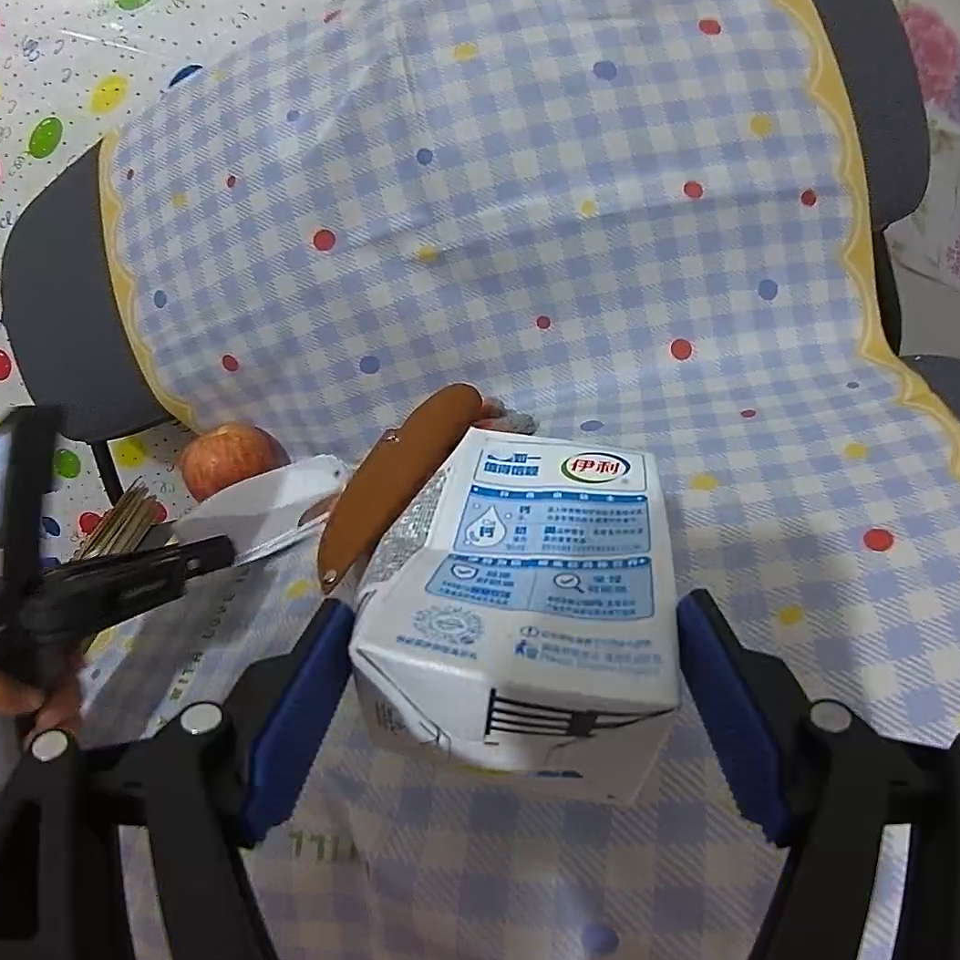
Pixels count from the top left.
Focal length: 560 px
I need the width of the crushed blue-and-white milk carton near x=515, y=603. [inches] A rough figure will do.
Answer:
3 inches
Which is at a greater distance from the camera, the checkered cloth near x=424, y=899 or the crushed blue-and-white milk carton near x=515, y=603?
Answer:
the checkered cloth
